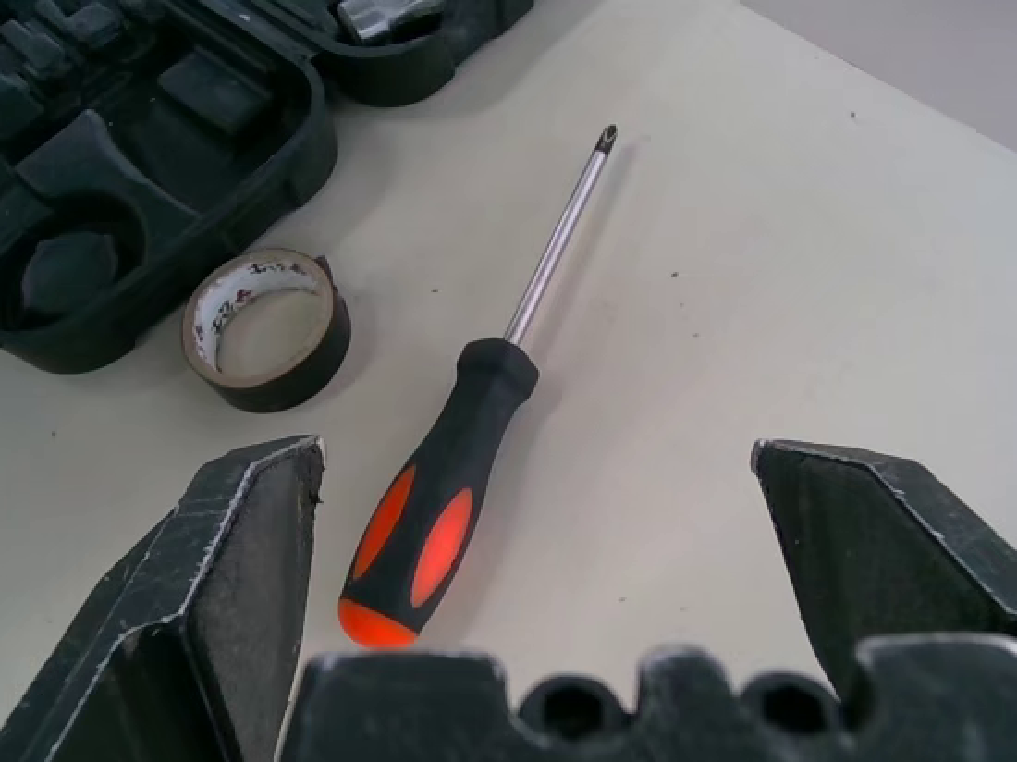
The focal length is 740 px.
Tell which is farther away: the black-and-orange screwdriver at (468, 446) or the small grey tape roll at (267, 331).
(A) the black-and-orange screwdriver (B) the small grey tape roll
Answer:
B
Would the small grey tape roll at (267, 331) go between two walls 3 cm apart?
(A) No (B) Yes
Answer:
A
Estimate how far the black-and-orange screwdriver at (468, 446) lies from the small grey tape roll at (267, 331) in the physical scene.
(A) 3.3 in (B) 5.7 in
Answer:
A
